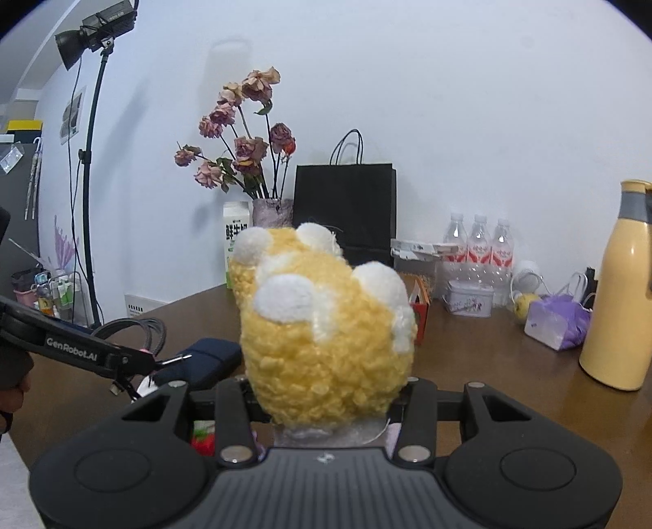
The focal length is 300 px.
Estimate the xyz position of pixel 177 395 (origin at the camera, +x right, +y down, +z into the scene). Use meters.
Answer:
(-0.044, 0.030, 0.077)

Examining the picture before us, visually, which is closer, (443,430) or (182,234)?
(443,430)

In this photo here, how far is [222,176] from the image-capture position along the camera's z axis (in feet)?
2.38

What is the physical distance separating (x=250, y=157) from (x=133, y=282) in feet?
3.15

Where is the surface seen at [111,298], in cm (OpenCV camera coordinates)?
(-115.2, 2.0, 133.0)

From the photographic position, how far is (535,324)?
0.48 meters

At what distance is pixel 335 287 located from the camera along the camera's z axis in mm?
81

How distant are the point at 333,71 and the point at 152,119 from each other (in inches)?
32.33

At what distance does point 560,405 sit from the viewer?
0.912ft

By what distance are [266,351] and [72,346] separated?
0.449 ft

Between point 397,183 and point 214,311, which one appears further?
point 397,183

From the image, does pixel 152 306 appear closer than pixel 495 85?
No

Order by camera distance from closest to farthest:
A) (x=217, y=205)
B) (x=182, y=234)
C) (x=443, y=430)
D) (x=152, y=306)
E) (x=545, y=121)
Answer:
1. (x=443, y=430)
2. (x=545, y=121)
3. (x=217, y=205)
4. (x=182, y=234)
5. (x=152, y=306)

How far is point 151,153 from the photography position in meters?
1.02

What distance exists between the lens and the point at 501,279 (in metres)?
0.65

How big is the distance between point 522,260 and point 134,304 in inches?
60.69

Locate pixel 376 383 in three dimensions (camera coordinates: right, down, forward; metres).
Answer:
(0.014, 0.025, 0.081)

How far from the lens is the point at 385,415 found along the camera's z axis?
0.09 metres

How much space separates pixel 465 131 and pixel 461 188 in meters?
0.16

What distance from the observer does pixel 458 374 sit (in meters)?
0.38

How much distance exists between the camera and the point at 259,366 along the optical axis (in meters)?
0.08

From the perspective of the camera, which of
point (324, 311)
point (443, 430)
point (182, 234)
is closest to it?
point (324, 311)

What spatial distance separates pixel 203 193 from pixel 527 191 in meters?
1.01
